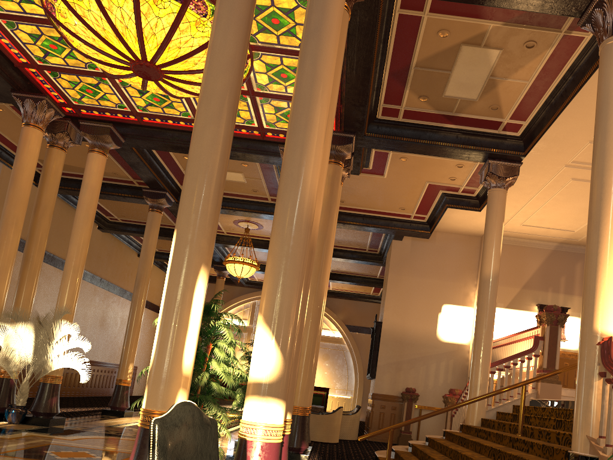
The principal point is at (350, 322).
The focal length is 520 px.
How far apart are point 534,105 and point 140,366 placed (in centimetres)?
2076

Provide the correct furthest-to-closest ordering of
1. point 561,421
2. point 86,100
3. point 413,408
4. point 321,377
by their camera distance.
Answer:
point 321,377 > point 413,408 > point 86,100 > point 561,421

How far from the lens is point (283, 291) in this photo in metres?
4.33

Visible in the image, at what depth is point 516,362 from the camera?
9.58 metres

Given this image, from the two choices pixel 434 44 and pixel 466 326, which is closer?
pixel 434 44

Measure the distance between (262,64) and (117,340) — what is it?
16.0 metres

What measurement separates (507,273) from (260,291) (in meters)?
14.3

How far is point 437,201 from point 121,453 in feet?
29.9

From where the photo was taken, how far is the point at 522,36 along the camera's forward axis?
6.97 m

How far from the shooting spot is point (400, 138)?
31.3 ft

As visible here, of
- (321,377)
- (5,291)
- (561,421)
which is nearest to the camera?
(561,421)

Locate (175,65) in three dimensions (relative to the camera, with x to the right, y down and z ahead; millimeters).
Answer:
(-2565, -3759, 7610)

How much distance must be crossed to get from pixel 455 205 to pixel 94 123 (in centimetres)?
797

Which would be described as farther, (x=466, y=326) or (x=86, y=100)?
(x=466, y=326)

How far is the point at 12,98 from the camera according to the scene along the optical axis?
9.68 m

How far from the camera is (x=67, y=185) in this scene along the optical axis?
47.6 ft

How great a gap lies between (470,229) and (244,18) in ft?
37.1

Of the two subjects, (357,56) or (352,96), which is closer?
(357,56)

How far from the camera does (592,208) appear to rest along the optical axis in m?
5.50

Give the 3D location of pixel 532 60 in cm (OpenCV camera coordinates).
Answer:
(258, -373, 742)

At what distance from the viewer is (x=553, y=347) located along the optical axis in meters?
9.52

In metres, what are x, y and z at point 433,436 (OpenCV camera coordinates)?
(1.65, 2.14, 9.82)

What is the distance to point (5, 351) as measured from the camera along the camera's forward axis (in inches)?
355
